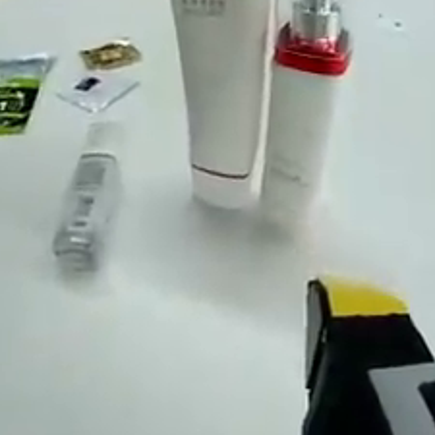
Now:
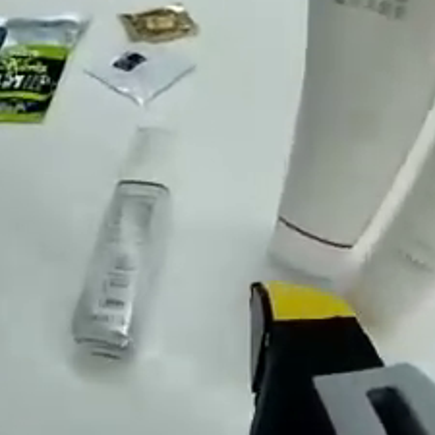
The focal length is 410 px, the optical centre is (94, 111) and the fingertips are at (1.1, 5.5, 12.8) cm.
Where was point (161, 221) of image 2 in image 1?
[112, 179]
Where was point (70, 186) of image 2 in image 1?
[46, 170]
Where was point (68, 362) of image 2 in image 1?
[51, 280]
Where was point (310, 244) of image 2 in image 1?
[215, 180]
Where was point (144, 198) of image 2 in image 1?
[97, 163]
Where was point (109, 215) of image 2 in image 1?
[74, 177]
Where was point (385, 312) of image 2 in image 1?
[286, 224]
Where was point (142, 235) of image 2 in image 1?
[97, 186]
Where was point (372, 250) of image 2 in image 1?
[262, 177]
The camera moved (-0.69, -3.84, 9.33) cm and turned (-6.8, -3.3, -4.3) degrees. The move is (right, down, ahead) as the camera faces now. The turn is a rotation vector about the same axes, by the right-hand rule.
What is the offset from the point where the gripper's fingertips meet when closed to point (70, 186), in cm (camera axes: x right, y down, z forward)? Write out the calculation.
Same point in image 1: (46, 170)
Lens distortion: small
With the camera's turn undone = (46, 170) rotated by (6.8, 3.3, 4.3) degrees = (68, 118)
Parallax in y = 118 − 186 = -68 px
Pixels from centre = 118 − 111 = 7 px
Depth = (focal length × move down − pixels from centre × move ahead) ÷ parallax = (410 × (-3.84) − 7 × 9.33) ÷ (-68) = (-1574.4 − 65.31) ÷ (-68) = -1639.71 ÷ (-68) = 24.1 cm
Right of the camera = (x − centre x) × depth ÷ focal length = (70 − 94) × 24.1 ÷ 410 = -1.4 cm
Down from the camera = (y − centre y) × depth ÷ focal length = (186 − 111) × 24.1 ÷ 410 = 4.4 cm
From the fingertips = (right, down, depth) − fingertips = (-1.4, 4.4, 24.1) − (1.1, 5.5, 12.8) = (-2.5, -1.1, 11.3) cm
Between the fingers? no
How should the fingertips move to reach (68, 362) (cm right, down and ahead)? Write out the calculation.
Same point in image 1: (51, 280)
Lens distortion: too large to triangulate
Depth by eye ≈ 16.2 cm
Right of the camera ≈ -1.2 cm
Down from the camera ≈ 11.5 cm
From the fingertips = (right, down, depth) − fingertips = (-1.2, 11.5, 16.2) − (1.1, 5.5, 12.8) = (-2.3, 6.0, 3.4) cm
Between the fingers? no
